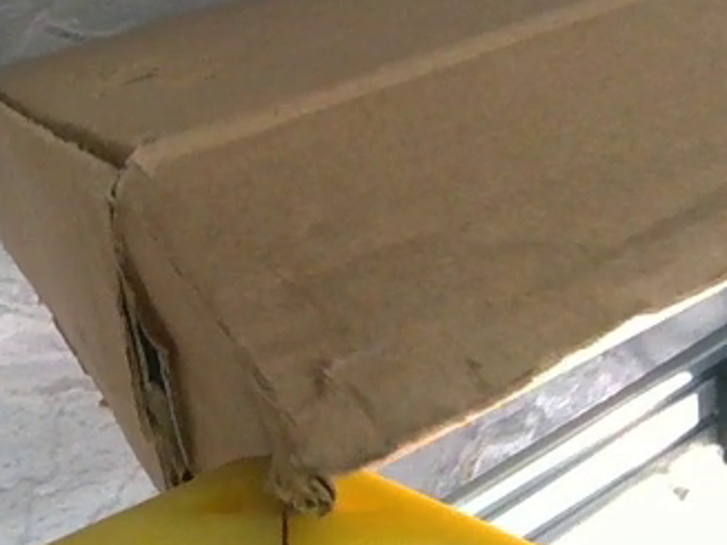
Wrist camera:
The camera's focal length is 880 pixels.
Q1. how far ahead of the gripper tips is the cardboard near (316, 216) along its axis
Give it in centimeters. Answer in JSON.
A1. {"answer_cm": 2.6}

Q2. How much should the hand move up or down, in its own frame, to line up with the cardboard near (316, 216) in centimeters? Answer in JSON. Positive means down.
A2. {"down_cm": -2.1}

